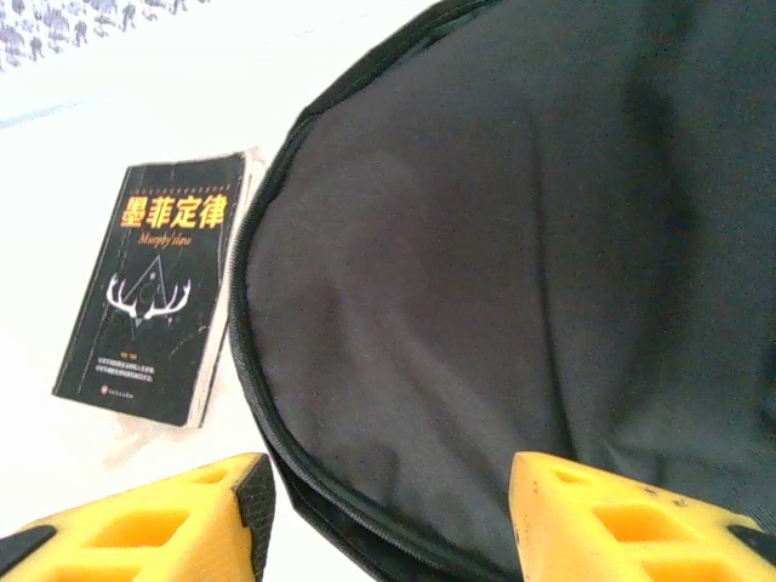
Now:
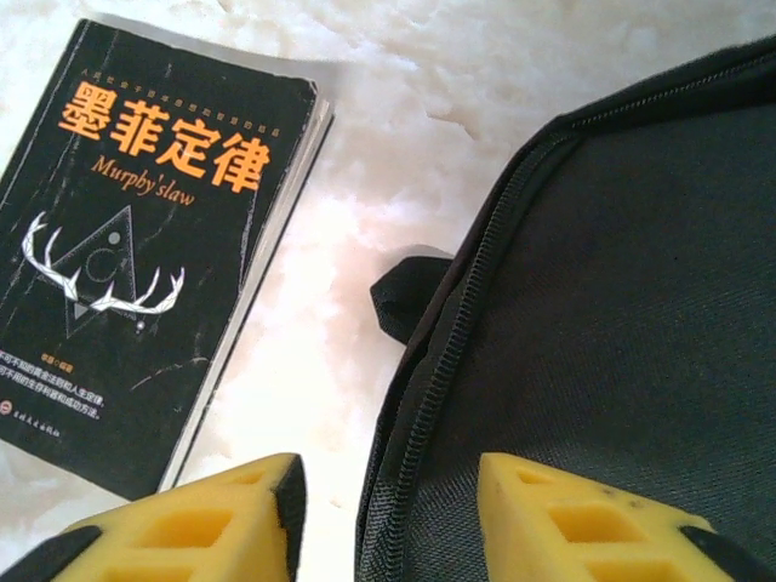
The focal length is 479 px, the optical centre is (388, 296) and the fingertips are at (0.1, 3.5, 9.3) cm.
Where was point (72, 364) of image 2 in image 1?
[136, 353]
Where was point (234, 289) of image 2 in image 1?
[216, 281]
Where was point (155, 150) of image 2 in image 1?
[169, 220]
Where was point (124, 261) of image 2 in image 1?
[158, 286]
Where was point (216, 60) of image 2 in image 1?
[195, 161]
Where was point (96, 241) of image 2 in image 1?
[143, 280]
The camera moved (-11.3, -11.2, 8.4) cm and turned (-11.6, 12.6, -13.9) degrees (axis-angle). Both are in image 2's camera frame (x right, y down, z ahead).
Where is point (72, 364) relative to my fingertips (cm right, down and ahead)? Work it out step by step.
Same point in image 1: (136, 353)
Lens distortion: small
Corrected for the turn = (136, 353) rotated by (11.6, -12.6, 13.9) degrees = (-17, 170)
Shift in y = 170 − 364 = -194 px
Pixels from centre = 170 − 296 = -126 px
Depth = (focal length × move down − pixels from centre × move ahead) ÷ shift = (479 × (-11.2) − (-126) × 8.4) ÷ (-194) = (-5364.8 − (-1058.4)) ÷ (-194) = -4306.4 ÷ (-194) = 22.2 cm
Right of the camera ≈ -14.9 cm
Down from the camera ≈ 3.2 cm
From the fingertips = (right, down, depth) − fingertips = (-14.9, 3.2, 22.2) − (0.1, 3.5, 9.3) = (-15.0, -0.3, 12.9) cm
If I closed now, would that point be between the fingertips? no
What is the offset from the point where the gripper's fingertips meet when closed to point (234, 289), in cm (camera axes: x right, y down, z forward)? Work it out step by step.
Same point in image 1: (216, 281)
Lens distortion: small
Corrected for the turn = (216, 281) rotated by (11.6, -12.6, 13.9) degrees = (99, 113)
Shift in y = 113 − 289 = -176 px
Pixels from centre = 113 − 296 = -183 px
Depth = (focal length × move down − pixels from centre × move ahead) ÷ shift = (479 × (-11.2) − (-183) × 8.4) ÷ (-176) = (-5364.8 − (-1537.2)) ÷ (-176) = -3827.6 ÷ (-176) = 21.7 cm
Right of the camera = (x − centre x) × depth ÷ focal length = (234 − 388) × 21.7 ÷ 479 = -7.0 cm
Down from the camera = (y − centre y) × depth ÷ focal length = (289 − 296) × 21.7 ÷ 479 = -0.3 cm
From the fingertips = (right, down, depth) − fingertips = (-7.0, -0.3, 21.7) − (0.1, 3.5, 9.3) = (-7.1, -3.8, 12.4) cm
If I closed now, would that point be between the fingertips? no
